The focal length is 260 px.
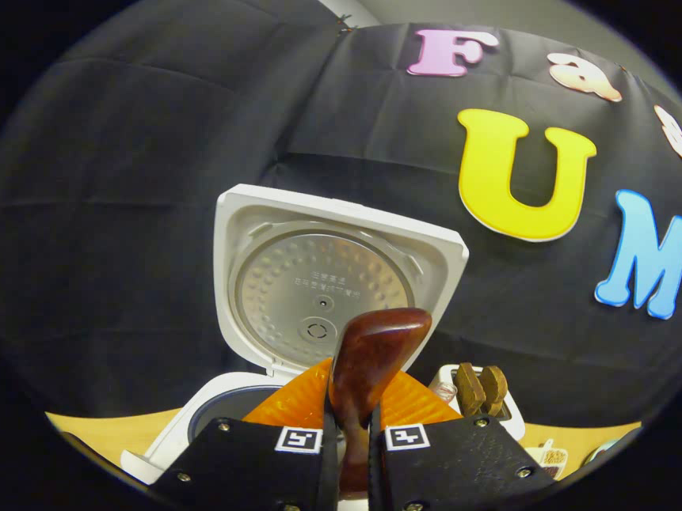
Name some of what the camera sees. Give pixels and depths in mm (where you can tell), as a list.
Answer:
- glossy dark-brown wooden spoon (373,357): 73 mm
- white square-lidded rice cooker (316,278): 221 mm
- white toaster (514,422)

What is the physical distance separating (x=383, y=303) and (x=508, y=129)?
520 millimetres

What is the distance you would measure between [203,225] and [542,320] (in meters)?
0.86

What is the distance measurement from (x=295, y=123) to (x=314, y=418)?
0.74 metres

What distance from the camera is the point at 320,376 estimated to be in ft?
0.37

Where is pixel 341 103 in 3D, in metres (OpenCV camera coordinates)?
(-0.002, -0.474, 0.585)

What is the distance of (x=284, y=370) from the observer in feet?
0.82

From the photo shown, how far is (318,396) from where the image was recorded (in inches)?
3.76

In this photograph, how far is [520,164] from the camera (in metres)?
0.40

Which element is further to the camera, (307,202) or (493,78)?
(493,78)

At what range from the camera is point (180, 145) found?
0.49 metres

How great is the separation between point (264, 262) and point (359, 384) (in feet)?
0.53

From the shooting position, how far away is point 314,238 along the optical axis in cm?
20.0

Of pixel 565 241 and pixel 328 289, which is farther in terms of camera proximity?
pixel 565 241

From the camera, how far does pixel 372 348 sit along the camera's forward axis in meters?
0.07

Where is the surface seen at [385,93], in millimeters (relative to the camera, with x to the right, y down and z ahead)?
(113, -483, 538)

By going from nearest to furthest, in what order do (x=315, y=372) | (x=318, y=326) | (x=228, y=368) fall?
(x=315, y=372), (x=318, y=326), (x=228, y=368)

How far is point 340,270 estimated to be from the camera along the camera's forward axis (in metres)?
0.21
